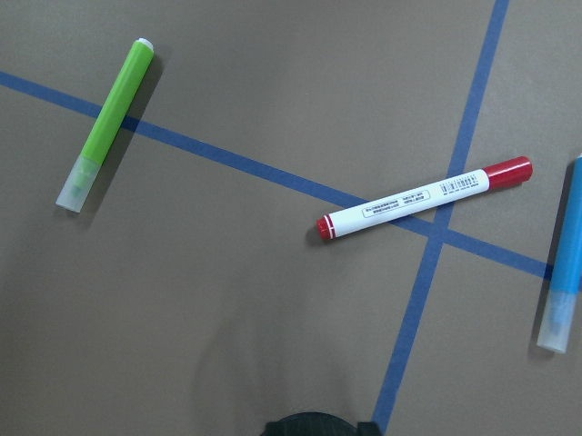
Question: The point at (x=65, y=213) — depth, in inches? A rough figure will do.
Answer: approx. 11 inches

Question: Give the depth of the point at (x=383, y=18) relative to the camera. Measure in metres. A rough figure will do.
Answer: approx. 0.32 metres

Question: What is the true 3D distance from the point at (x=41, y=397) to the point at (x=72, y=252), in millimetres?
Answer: approx. 90 millimetres

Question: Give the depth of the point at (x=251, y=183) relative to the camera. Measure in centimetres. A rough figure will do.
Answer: approx. 29 centimetres

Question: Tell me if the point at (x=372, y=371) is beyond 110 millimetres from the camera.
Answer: yes

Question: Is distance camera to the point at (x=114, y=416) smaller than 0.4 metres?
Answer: yes

